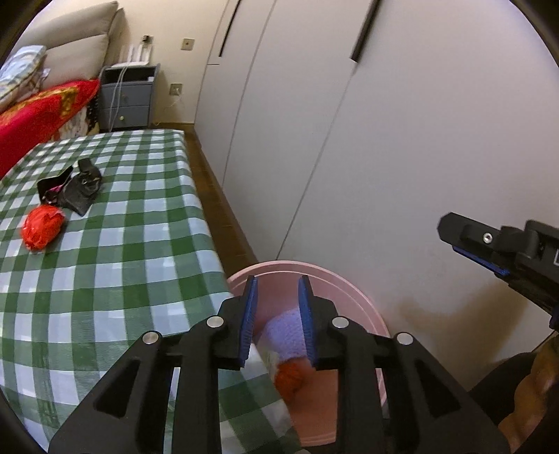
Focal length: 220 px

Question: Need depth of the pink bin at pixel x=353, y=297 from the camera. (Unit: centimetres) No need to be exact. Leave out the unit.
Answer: 30

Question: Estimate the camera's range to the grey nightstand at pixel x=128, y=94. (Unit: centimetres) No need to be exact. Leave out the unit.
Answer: 75

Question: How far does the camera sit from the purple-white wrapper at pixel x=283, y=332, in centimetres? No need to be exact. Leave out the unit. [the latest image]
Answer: 34

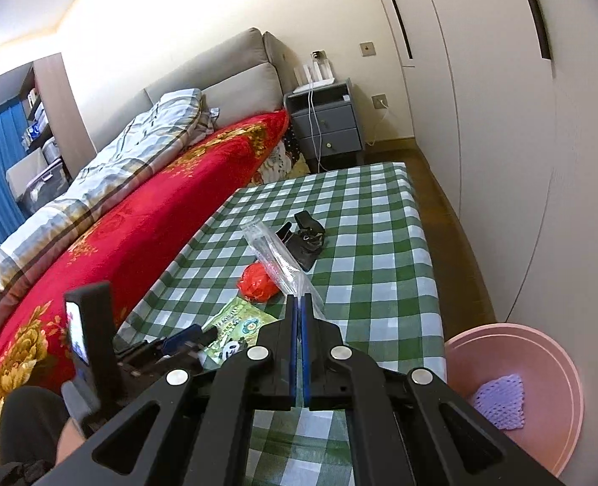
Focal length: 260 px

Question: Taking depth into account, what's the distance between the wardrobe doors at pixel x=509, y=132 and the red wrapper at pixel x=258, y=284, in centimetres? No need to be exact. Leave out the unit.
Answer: 49

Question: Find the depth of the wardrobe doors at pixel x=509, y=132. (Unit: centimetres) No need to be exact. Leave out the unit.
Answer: 30

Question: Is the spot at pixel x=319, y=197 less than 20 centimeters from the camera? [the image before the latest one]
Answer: No

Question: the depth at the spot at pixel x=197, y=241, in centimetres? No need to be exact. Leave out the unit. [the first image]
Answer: 24

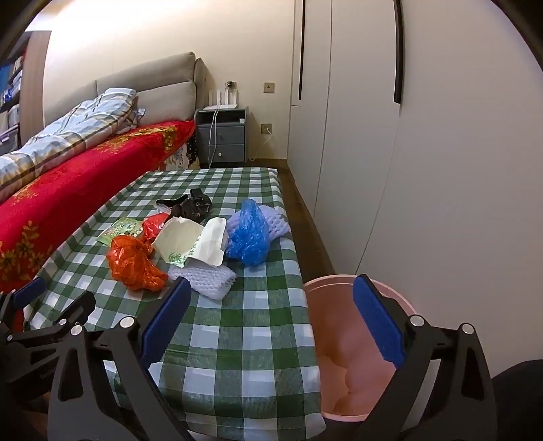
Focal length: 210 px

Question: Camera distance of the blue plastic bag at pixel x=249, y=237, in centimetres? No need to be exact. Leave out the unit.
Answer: 30

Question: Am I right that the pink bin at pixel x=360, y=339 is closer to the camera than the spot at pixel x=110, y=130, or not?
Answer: Yes

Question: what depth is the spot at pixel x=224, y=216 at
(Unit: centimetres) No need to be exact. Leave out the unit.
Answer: 43

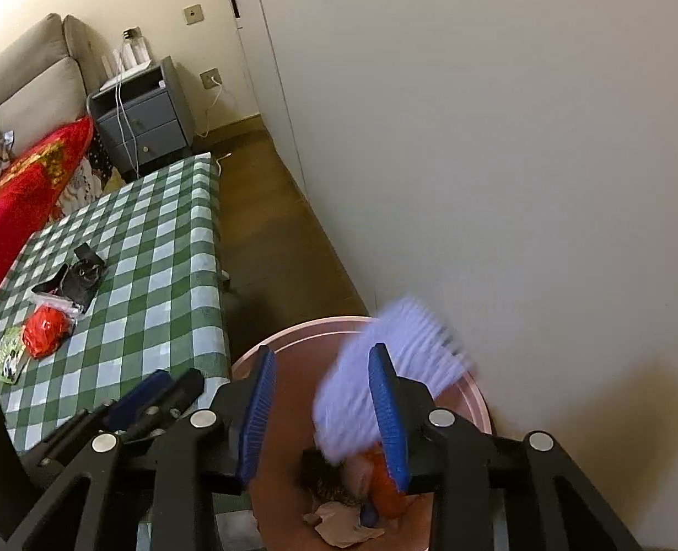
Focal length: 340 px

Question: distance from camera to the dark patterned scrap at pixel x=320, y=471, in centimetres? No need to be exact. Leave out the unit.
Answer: 39

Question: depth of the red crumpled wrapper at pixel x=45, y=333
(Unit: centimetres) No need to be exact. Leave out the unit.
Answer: 29

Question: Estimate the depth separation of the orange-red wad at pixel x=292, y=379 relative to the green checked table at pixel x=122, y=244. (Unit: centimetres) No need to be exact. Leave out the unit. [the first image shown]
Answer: 16

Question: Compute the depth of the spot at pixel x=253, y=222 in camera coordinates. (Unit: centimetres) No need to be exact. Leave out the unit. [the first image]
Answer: 61

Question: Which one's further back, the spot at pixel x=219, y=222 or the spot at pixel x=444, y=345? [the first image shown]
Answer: spot at pixel x=219, y=222

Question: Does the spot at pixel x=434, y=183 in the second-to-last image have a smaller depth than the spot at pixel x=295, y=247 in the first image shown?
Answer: Yes

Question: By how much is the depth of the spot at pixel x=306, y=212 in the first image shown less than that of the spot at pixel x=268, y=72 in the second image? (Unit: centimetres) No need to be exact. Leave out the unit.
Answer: 76

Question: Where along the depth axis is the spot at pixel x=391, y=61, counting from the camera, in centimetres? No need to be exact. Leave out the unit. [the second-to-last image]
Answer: 27

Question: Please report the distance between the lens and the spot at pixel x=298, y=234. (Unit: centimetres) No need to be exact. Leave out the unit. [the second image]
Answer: 42

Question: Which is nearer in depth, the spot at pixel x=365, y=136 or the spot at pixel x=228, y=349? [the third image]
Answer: spot at pixel x=228, y=349

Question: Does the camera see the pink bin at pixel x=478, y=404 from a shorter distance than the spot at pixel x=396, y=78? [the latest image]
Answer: No

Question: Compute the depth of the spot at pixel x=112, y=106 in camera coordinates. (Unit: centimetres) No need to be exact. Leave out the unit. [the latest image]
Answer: 99

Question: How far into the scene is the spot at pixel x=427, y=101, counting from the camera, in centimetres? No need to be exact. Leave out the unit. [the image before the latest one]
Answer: 22

